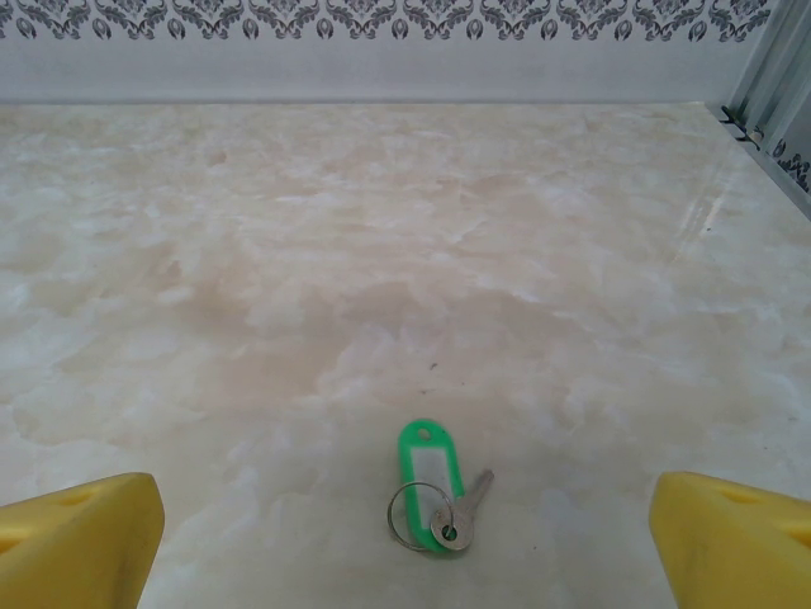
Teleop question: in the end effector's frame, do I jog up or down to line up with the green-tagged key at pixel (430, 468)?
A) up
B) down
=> B)
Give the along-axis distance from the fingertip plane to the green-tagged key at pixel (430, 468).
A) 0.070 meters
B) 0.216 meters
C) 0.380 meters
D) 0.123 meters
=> A)
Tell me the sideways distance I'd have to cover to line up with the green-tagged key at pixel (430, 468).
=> right by 0.009 meters
